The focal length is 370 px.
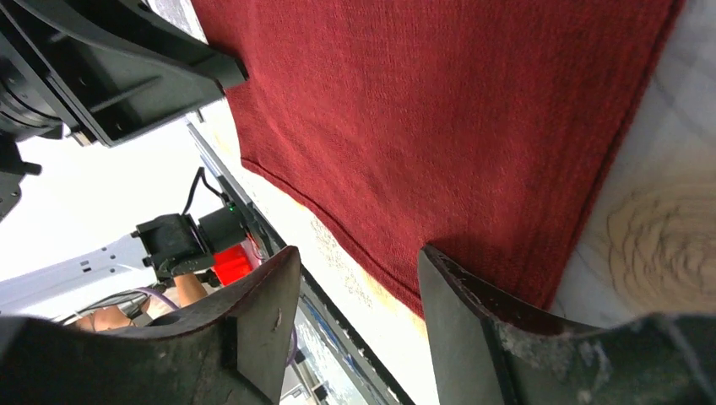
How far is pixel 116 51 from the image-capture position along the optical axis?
0.195 metres

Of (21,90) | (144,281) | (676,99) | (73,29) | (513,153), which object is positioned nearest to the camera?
(676,99)

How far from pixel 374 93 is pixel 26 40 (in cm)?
20.8

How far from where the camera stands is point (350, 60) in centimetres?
13.2

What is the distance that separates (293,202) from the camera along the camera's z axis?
30.3 centimetres

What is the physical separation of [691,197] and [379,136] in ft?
0.309

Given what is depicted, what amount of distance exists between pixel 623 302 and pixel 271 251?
18.33 inches

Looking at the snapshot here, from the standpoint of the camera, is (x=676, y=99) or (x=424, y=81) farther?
(x=424, y=81)

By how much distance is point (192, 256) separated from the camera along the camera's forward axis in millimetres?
512

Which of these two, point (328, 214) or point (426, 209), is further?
point (328, 214)

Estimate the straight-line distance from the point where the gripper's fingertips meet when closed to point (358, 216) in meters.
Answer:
0.043

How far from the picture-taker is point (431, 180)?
12.5 centimetres

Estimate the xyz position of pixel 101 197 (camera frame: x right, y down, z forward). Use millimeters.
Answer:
(-518, -18, 721)

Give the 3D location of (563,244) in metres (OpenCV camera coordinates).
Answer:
(0.050, 0.009, 0.090)

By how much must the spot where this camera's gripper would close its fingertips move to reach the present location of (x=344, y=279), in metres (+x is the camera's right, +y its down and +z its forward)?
(-0.013, 0.038, 0.131)

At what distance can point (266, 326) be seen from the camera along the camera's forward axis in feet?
0.318

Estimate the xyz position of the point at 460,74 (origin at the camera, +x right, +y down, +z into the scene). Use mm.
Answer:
(25, -34, 93)

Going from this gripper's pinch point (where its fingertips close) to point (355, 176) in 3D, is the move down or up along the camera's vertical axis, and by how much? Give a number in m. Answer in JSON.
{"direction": "up", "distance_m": 0.032}

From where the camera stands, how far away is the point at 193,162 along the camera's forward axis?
79.9cm

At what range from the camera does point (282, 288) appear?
0.379ft

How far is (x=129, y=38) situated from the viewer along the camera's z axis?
236 millimetres

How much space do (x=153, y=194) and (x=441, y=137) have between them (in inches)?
32.03

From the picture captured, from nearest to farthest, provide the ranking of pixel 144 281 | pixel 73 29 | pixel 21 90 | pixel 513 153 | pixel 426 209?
1. pixel 513 153
2. pixel 426 209
3. pixel 73 29
4. pixel 21 90
5. pixel 144 281

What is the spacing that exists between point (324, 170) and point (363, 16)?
97 mm

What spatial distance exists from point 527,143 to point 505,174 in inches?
0.47

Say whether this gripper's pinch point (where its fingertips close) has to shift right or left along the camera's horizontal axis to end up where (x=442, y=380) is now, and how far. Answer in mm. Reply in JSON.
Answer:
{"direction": "right", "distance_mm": 25}

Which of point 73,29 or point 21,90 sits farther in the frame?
point 21,90
